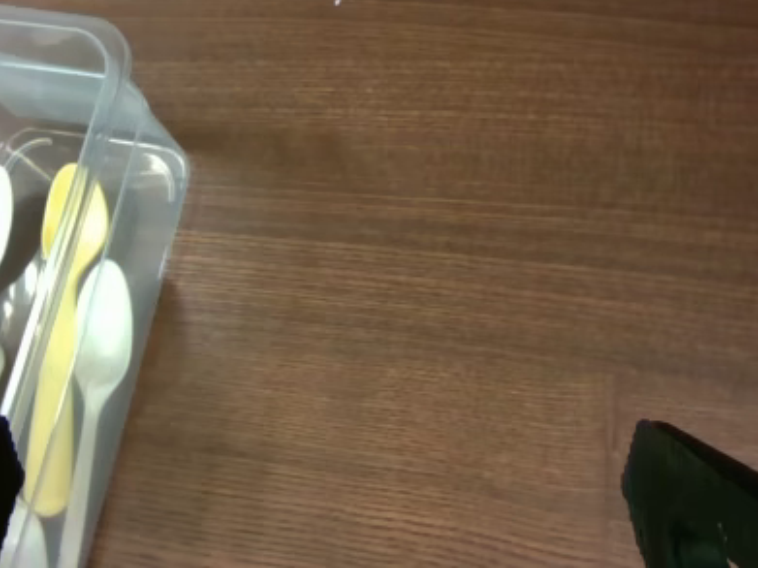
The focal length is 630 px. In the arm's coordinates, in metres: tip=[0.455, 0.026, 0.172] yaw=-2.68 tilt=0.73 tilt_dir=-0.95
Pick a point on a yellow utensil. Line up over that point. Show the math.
Yellow utensil: at (47, 470)
Spot straight below the gripper: (378, 423)
Offset right in the picture ≈ -0.143 m
Offset up in the picture ≈ -0.022 m
Picture right, in the arm's axes = (cos(yaw), sin(yaw)) = (cos(-2.68), sin(-2.68)) = (-0.895, -0.445)
Picture up, in the arm's axes = (-sin(yaw), cos(yaw)) = (0.445, -0.895)
Move = offset right × picture right + offset up × picture up = -0.143 × (-0.895, -0.445) + (-0.022) × (0.445, -0.895) = (0.118, 0.083) m
Goal = tip + move = (0.455, 0.026) + (0.118, 0.083) = (0.573, 0.109) m
Length of the move = √(0.118² + 0.083²) = 0.144 m
Lined up to begin with (within 0.02 m)? 0.144 ≥ 0.02, so no
